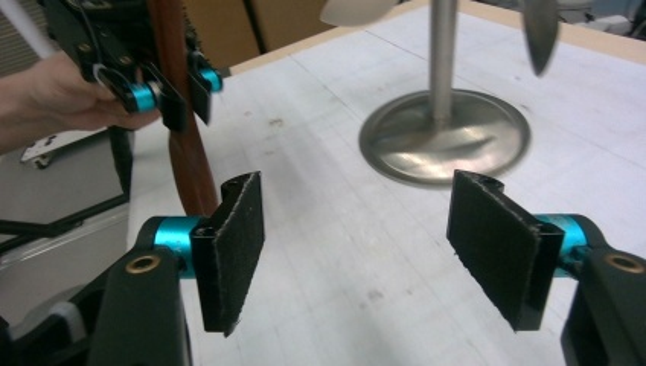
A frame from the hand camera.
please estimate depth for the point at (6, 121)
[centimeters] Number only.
27

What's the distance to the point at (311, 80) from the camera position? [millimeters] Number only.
438

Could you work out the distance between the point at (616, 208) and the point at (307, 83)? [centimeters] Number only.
34

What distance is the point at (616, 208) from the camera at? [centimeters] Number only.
21

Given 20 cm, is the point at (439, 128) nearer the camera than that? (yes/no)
No

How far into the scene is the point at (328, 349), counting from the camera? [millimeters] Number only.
187

